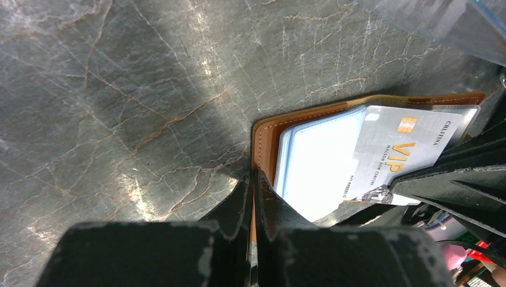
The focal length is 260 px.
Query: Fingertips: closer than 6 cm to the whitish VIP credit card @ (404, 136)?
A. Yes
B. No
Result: B. No
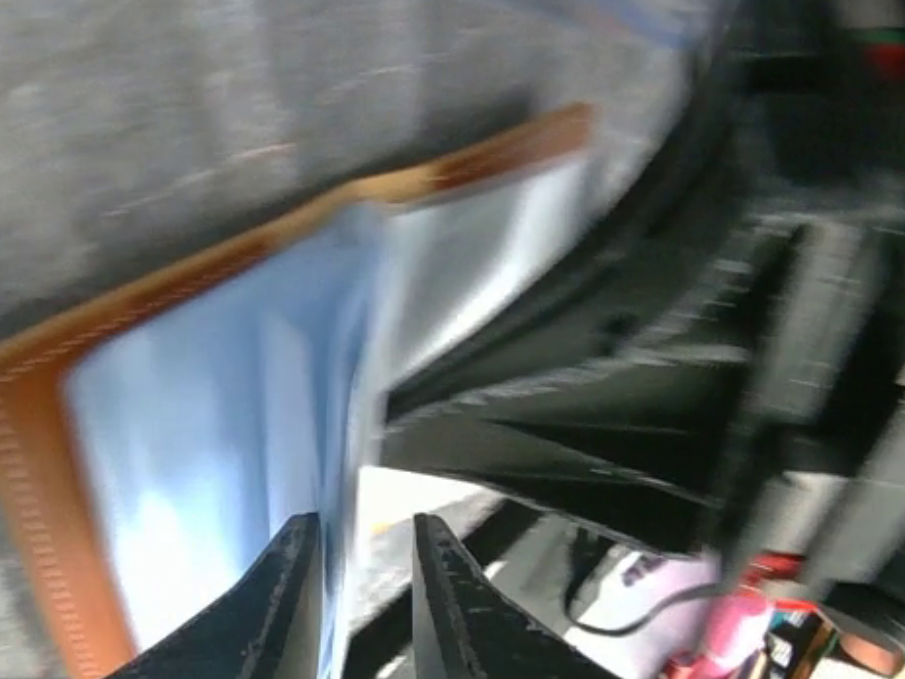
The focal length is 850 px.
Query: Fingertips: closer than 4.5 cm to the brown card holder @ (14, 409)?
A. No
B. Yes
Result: A. No
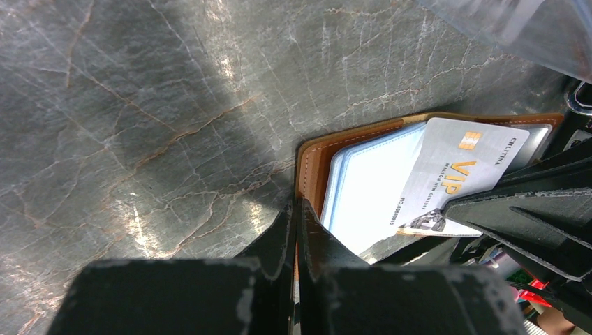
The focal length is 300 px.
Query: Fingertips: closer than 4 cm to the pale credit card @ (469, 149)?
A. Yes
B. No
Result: B. No
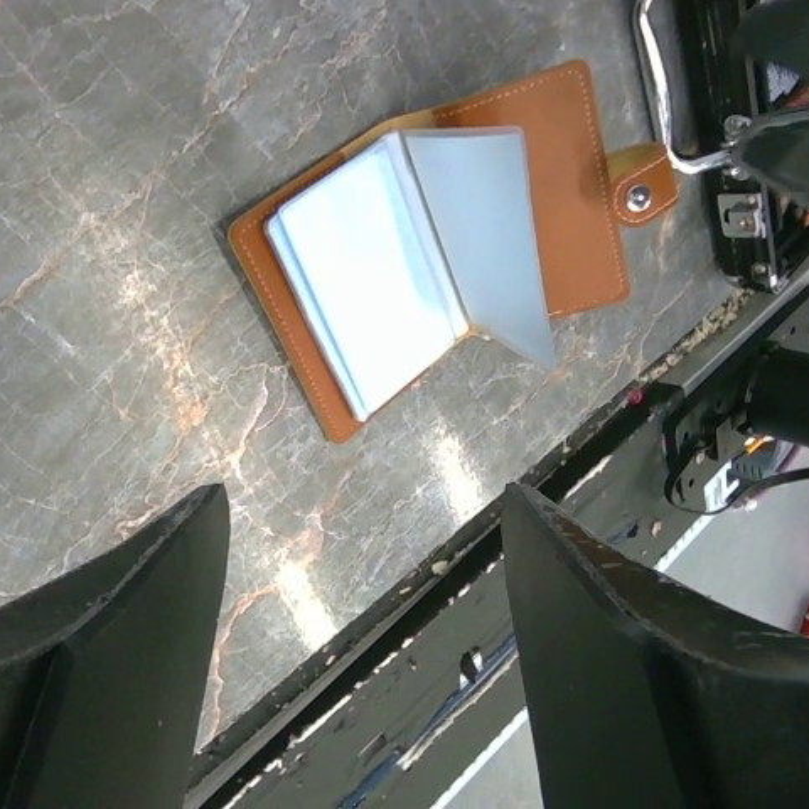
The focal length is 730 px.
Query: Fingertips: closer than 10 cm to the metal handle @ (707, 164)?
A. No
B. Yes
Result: A. No
